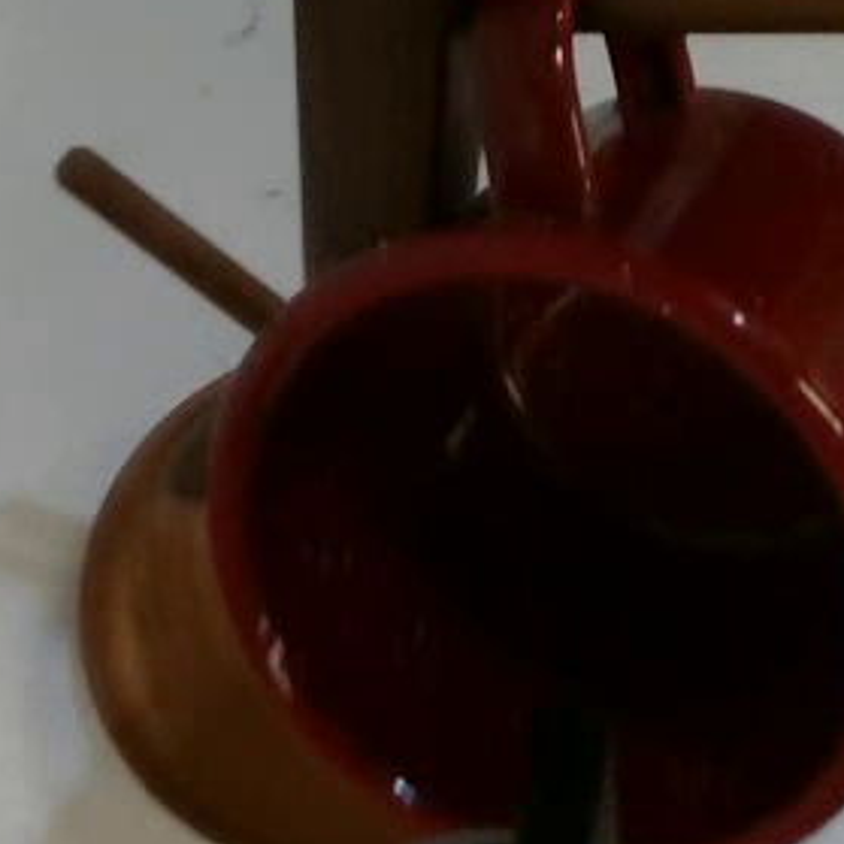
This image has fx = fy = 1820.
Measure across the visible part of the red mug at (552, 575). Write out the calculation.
Physical size ≈ 12.3 cm
Edge pixels: (405, 819), (825, 125)
Apparent size = √((825 - 405)² + (819 - 125)²) = 811 px
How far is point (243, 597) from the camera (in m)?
0.263
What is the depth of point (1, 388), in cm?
51.5
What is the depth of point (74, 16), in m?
0.573
